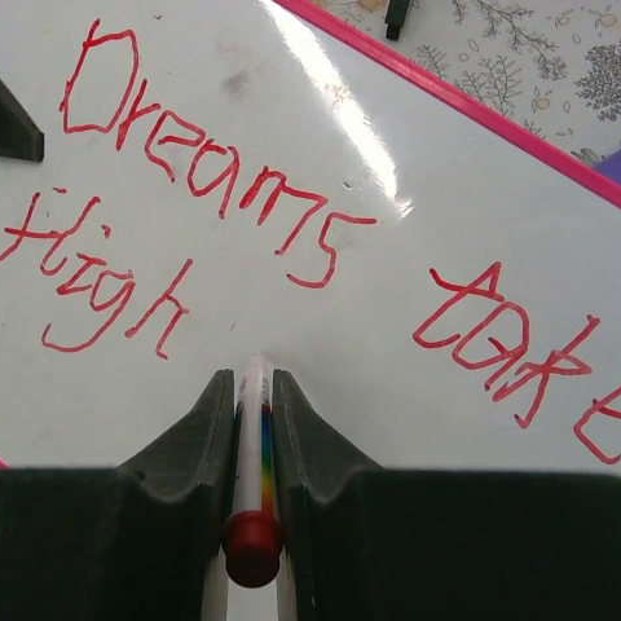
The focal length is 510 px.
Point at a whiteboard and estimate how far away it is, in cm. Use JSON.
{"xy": [258, 181], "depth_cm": 19.4}
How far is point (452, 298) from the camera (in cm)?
18.3
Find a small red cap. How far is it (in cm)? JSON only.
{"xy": [252, 537], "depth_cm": 8.2}
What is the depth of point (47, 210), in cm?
22.4
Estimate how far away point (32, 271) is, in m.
0.233
